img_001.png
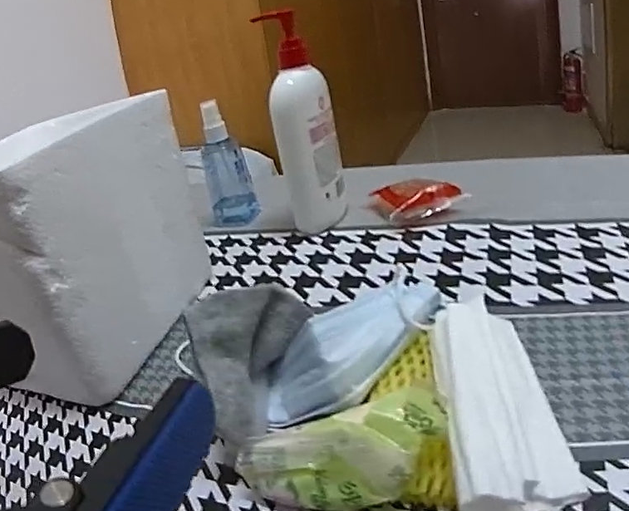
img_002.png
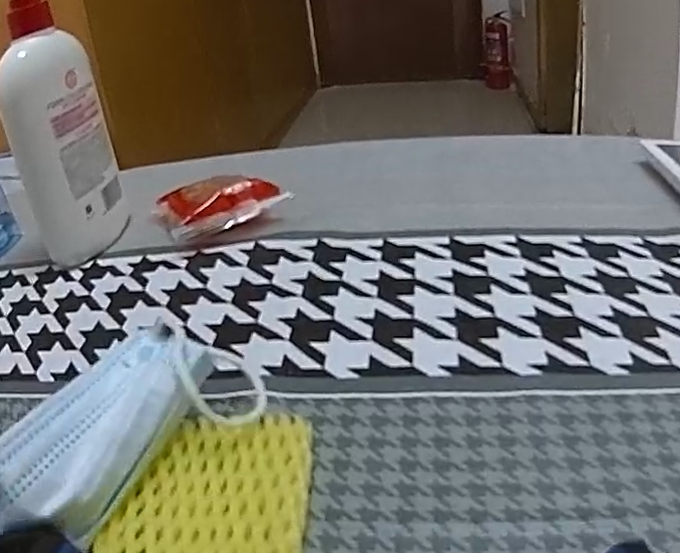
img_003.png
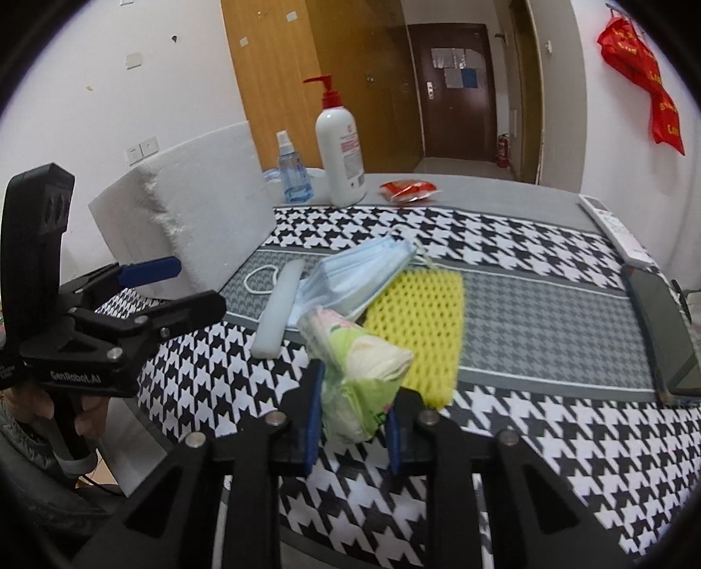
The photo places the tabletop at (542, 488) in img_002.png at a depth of 0.18 m.
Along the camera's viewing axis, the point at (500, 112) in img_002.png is 3.02 m out.
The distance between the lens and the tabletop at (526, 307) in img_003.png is 0.18 m.
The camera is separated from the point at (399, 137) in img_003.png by 2.29 m.
